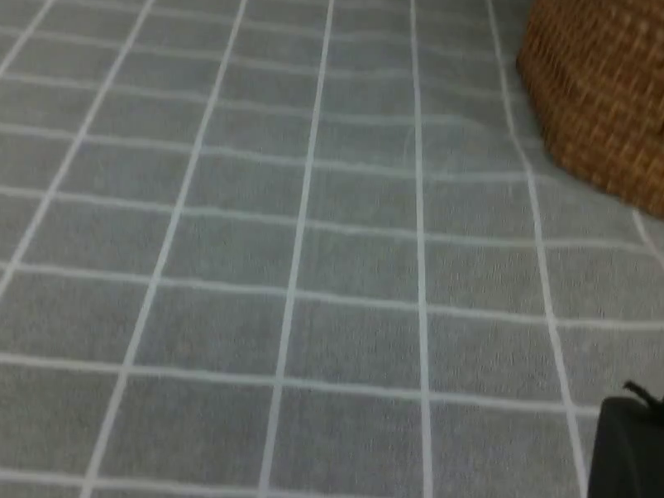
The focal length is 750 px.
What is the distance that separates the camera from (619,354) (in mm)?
260

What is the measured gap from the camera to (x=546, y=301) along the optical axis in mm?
276

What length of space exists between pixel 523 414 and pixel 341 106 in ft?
0.586

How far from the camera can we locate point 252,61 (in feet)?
1.235

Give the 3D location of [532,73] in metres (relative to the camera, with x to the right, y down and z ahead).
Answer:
(0.102, -0.090, 0.379)

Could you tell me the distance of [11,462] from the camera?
0.211 meters

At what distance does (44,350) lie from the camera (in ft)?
0.783

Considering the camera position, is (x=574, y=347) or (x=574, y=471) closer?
(x=574, y=471)

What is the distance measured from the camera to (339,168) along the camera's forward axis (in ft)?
1.055

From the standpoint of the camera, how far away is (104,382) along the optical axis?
0.761 feet

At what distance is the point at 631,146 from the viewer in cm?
31.3

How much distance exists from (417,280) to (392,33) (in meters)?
0.188

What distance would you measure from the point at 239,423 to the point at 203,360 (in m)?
0.027

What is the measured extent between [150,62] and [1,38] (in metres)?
0.071

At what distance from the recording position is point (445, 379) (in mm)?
245

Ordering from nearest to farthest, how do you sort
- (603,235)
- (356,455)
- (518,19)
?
(356,455)
(603,235)
(518,19)

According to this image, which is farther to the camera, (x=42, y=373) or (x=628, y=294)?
(x=628, y=294)

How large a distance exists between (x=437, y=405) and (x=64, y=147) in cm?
18.7

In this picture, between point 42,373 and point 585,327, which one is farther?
point 585,327

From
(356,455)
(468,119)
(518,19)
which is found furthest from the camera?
(518,19)

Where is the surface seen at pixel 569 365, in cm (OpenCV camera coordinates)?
(8.2, 4.0, 25.4)

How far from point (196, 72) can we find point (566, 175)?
0.595ft

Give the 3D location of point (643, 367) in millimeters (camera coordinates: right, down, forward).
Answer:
(109, 41, 257)
